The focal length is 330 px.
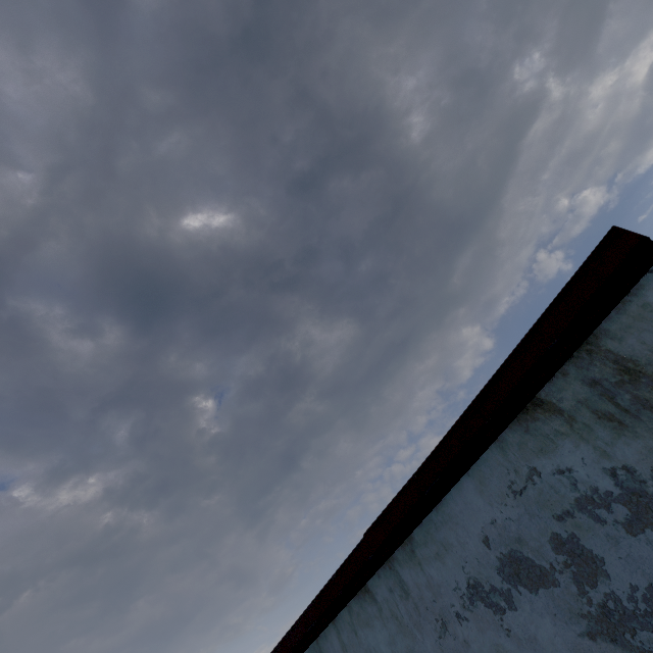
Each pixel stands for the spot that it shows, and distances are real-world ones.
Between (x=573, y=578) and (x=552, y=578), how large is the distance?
0.41 feet

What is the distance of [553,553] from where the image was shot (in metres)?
2.03

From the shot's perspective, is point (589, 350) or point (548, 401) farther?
point (548, 401)

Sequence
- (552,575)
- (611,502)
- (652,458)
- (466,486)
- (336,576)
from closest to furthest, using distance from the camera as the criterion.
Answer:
(652,458) → (611,502) → (552,575) → (466,486) → (336,576)

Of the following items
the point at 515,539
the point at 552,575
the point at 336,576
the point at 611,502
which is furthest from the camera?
the point at 336,576

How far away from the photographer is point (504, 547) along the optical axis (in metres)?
2.25

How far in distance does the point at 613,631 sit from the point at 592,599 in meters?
0.14

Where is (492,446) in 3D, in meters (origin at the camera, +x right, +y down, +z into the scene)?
(1.20, 0.87, 2.36)

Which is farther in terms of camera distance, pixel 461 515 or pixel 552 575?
pixel 461 515

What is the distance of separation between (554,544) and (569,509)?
0.25 metres

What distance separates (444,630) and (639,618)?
1.37 metres

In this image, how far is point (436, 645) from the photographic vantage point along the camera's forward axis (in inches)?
101

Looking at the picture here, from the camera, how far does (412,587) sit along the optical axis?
2.78 m

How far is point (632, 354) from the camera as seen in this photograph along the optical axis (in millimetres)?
1815

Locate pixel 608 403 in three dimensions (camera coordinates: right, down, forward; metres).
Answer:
(1.62, 0.44, 1.88)

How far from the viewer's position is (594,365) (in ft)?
6.37

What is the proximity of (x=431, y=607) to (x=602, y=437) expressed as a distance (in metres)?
1.95

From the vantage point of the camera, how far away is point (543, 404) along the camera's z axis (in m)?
2.13

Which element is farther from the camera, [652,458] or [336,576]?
[336,576]

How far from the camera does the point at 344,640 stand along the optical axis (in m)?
3.36

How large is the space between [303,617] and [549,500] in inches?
130

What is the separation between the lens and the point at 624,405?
1.82 meters

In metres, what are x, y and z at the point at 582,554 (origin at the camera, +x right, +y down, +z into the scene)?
(1.50, 1.34, 1.92)
